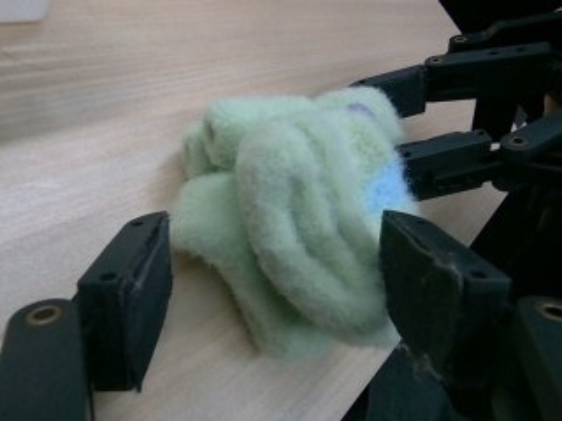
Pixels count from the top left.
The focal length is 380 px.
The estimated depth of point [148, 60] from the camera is 15.1 cm.
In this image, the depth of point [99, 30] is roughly 14.1 cm.
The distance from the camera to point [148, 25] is 15.8 cm.
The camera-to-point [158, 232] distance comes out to 8.5 cm.
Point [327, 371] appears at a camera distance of 14.3 cm.
